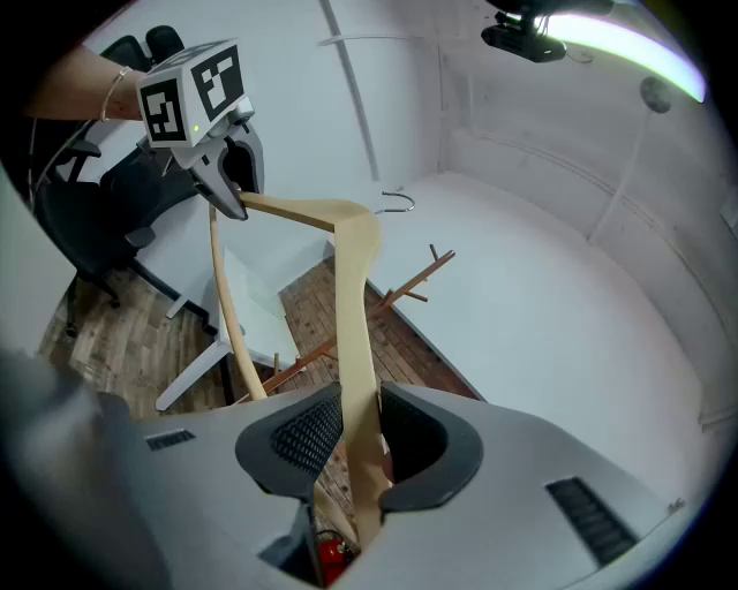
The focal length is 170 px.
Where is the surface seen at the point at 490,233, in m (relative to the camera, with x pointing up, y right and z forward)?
(0.446, 0.888, 1.081)

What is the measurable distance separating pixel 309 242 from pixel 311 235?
6.4cm

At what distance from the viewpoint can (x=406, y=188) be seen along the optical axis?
163.4 centimetres

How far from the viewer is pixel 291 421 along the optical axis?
61 millimetres

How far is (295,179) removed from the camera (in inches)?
43.29

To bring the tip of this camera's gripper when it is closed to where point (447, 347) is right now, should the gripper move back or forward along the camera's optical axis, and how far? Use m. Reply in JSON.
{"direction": "forward", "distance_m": 0.678}

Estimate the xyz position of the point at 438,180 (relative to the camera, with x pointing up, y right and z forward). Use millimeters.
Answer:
(1230, 755, 1608)

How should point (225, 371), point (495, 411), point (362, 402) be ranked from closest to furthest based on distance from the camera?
point (495, 411), point (362, 402), point (225, 371)

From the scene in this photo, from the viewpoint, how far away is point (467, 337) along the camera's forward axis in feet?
2.57

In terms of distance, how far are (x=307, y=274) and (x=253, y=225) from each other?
0.61 m

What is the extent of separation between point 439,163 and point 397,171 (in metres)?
0.60

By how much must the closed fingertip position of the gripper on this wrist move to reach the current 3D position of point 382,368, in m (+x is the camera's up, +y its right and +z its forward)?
(-0.361, 0.084, 0.828)

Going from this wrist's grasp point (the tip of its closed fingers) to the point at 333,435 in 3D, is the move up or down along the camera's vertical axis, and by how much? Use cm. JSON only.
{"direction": "down", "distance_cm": 3.0}

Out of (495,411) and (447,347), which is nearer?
(495,411)

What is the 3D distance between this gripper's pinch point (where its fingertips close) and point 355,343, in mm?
21

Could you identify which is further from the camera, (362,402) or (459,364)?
(459,364)

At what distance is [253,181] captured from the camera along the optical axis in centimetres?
18.2

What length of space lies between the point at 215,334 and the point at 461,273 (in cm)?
208.4

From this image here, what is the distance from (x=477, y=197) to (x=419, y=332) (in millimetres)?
1386

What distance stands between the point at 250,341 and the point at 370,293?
80.7 centimetres

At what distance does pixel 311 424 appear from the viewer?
0.233ft

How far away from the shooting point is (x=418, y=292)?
986mm

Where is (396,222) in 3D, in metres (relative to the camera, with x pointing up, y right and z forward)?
(0.588, 0.226, 1.364)

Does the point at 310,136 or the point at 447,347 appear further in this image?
the point at 310,136

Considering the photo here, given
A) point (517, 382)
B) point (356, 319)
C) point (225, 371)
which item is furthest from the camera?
point (225, 371)

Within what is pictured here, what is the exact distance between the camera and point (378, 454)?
0.08m

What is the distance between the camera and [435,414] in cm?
6.4
